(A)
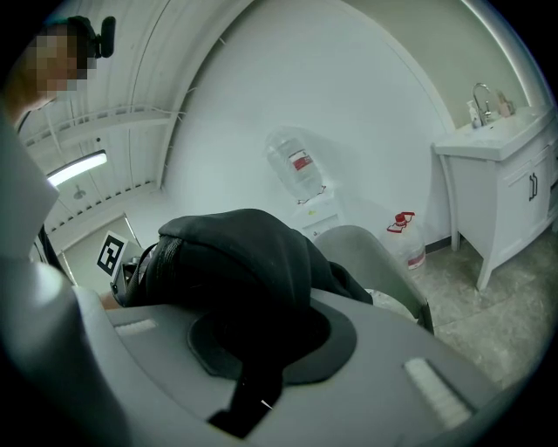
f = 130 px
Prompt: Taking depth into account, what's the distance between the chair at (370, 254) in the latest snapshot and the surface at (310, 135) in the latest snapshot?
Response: 90.9 cm

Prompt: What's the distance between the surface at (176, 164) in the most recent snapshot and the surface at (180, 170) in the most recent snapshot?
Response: 20.6 cm

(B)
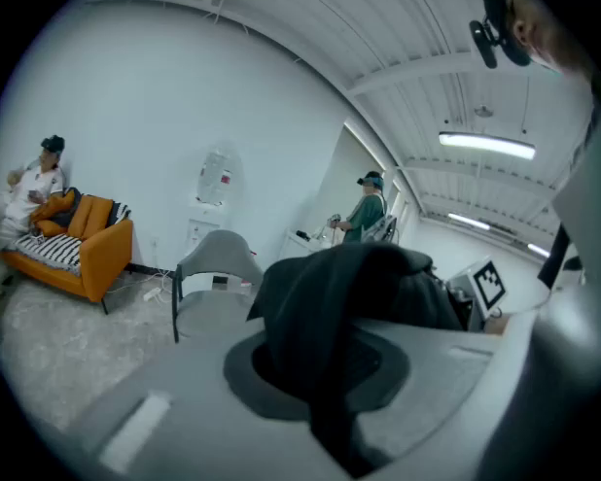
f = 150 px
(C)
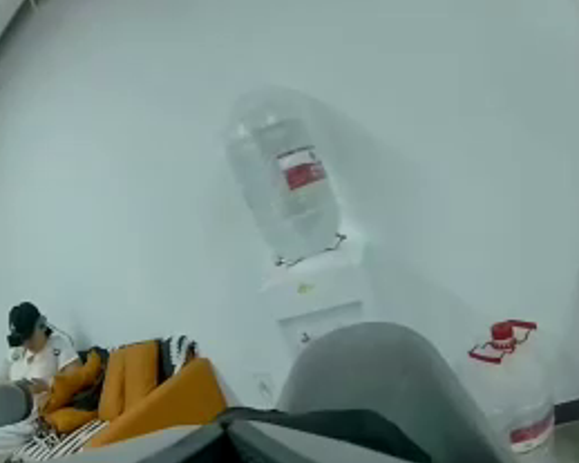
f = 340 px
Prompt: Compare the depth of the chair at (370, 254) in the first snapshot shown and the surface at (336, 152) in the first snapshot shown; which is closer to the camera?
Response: the chair at (370, 254) in the first snapshot shown

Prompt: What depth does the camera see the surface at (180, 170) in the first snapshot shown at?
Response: 203.4 cm

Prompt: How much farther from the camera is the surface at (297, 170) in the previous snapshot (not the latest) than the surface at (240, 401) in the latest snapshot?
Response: 27.5 cm

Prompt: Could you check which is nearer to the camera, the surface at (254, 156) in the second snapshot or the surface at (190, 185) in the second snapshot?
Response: the surface at (190, 185) in the second snapshot

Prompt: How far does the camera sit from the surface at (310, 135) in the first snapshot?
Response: 89.4 cm

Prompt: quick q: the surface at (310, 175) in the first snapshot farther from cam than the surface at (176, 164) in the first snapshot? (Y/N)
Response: N

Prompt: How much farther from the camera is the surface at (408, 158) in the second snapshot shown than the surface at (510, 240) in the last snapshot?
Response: 169.6 cm

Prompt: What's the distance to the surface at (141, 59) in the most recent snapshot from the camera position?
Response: 142.4 cm

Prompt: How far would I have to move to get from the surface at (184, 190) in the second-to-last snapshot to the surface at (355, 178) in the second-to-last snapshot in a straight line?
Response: 268.2 cm

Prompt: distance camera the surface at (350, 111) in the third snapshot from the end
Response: 69.0 cm

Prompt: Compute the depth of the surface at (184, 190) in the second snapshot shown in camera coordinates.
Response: 115.1 cm

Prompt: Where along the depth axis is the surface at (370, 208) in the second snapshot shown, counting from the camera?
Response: 153.1 cm

